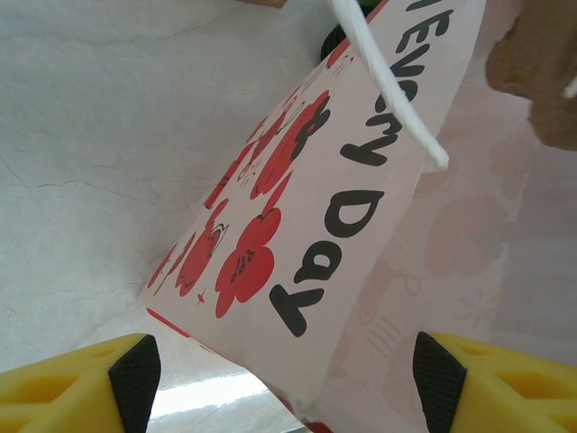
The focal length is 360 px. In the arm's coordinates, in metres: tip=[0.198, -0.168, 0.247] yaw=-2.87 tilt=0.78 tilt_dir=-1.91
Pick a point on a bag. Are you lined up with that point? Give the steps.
Bag: at (297, 271)
Going straight down, the gripper lands at: (286, 351)
Offset right in the image ≈ 0.002 m
Offset up in the image ≈ 0.021 m
Image right, in the arm's axes = (cos(yaw), sin(yaw)) = (cos(-2.87), sin(-2.87)) = (-0.963, -0.268)
Image up, in the arm's axes = (-sin(yaw), cos(yaw)) = (0.268, -0.963)
Move = offset right × image right + offset up × image up = 0.002 × (-0.963, -0.268) + 0.021 × (0.268, -0.963) = (0.004, -0.021) m
New position = tip + move = (0.198, -0.168) + (0.004, -0.021) = (0.202, -0.189) m
Length of the move = √(0.004² + (-0.021)²) = 0.021 m
Lined up (within 0.02 m)? 0.021 ≥ 0.02, so no
